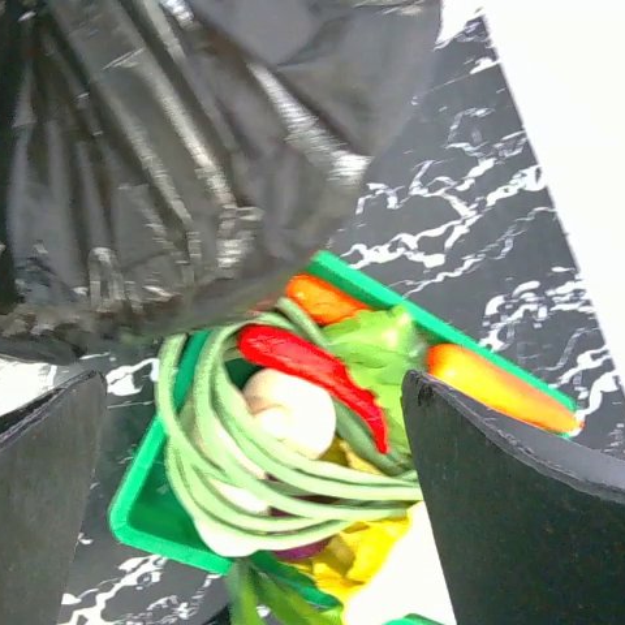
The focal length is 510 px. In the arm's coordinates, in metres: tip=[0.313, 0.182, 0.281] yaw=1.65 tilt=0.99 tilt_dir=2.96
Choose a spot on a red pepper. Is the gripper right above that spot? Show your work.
Red pepper: pixel (275, 348)
Going straight down, the gripper lands at: (134, 364)
Offset right in the picture: about 0.095 m
Offset up in the picture: about 0.012 m
Picture right, in the arm's axes = (cos(yaw), sin(yaw)) = (cos(1.65), sin(1.65)) = (-0.079, 0.997)
Picture up, in the arm's axes = (-sin(yaw), cos(yaw)) = (-0.997, -0.079)
Move = offset right * picture right + offset up * picture up = 0.095 * (-0.079, 0.997) + 0.012 * (-0.997, -0.079) = (-0.019, 0.094) m
Target = tip + move = (0.313, 0.182) + (-0.019, 0.094) = (0.294, 0.276) m
Length of the move = sqrt((-0.019)^2 + 0.094^2) = 0.096 m
Lined up (within 0.02 m)? 0.096 >= 0.02, so no
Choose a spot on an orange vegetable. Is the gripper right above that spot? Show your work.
Orange vegetable: pixel (462, 370)
Going straight down, the gripper lands at: (134, 364)
Offset right in the picture: about 0.255 m
Offset up in the picture: about -0.007 m
Picture right, in the arm's axes = (cos(yaw), sin(yaw)) = (cos(1.65), sin(1.65)) = (-0.079, 0.997)
Picture up, in the arm's axes = (-sin(yaw), cos(yaw)) = (-0.997, -0.079)
Move = offset right * picture right + offset up * picture up = 0.255 * (-0.079, 0.997) + (-0.007) * (-0.997, -0.079) = (-0.013, 0.255) m
Target = tip + move = (0.313, 0.182) + (-0.013, 0.255) = (0.300, 0.437) m
Length of the move = sqrt((-0.013)^2 + 0.255^2) = 0.255 m
Lined up (within 0.02 m)? 0.255 >= 0.02, so no
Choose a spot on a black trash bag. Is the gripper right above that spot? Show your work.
Black trash bag: pixel (76, 176)
Going straight down, the gripper lands at: (134, 364)
Offset right in the picture: about -0.051 m
Offset up in the picture: about 0.056 m
Picture right, in the arm's axes = (cos(yaw), sin(yaw)) = (cos(1.65), sin(1.65)) = (-0.079, 0.997)
Picture up, in the arm's axes = (-sin(yaw), cos(yaw)) = (-0.997, -0.079)
Move = offset right * picture right + offset up * picture up = -0.051 * (-0.079, 0.997) + 0.056 * (-0.997, -0.079) = (-0.052, -0.055) m
Target = tip + move = (0.313, 0.182) + (-0.052, -0.055) = (0.261, 0.127) m
Length of the move = sqrt((-0.052)^2 + (-0.055)^2) = 0.076 m
Lined up (within 0.02 m)? 0.076 >= 0.02, so no
